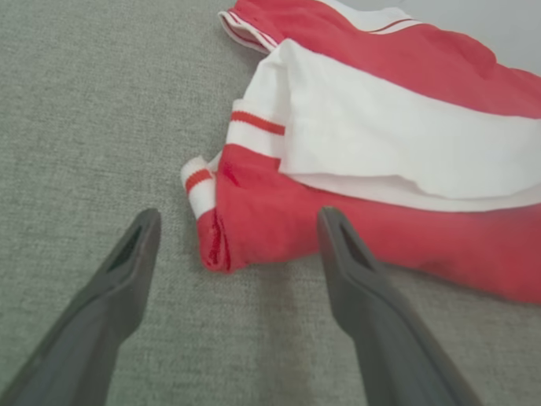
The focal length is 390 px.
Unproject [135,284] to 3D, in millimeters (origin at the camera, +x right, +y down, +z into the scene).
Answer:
(-29, 18, 81)

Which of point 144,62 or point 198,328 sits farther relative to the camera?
point 144,62

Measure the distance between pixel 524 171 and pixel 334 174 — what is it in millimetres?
86

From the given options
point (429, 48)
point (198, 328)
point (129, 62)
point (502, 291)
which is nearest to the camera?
point (198, 328)

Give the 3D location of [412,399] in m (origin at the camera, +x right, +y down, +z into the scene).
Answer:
(0.023, 0.032, 0.062)

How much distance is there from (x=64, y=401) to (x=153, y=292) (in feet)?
0.171

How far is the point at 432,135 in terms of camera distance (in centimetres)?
16.0

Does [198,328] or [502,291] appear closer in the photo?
[198,328]

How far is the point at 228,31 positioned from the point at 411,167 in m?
0.140

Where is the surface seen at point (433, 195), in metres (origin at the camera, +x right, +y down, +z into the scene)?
(0.059, -0.003, 0.143)

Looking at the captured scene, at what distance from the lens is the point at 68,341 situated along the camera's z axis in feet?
0.210

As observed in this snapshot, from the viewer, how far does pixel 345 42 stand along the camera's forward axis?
233 millimetres

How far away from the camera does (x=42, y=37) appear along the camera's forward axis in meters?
0.170

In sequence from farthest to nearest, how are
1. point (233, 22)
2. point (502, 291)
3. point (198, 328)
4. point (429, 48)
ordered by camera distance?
1. point (429, 48)
2. point (233, 22)
3. point (502, 291)
4. point (198, 328)

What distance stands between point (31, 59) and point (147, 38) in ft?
0.199

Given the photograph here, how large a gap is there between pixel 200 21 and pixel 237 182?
153mm

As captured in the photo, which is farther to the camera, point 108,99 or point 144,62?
point 144,62

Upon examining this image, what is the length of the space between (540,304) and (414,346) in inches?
4.80

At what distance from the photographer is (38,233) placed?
0.108 m

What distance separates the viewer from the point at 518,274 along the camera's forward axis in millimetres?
150

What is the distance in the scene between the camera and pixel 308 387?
10.7 centimetres

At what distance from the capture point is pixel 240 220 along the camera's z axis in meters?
0.113

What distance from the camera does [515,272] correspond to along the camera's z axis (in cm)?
14.9
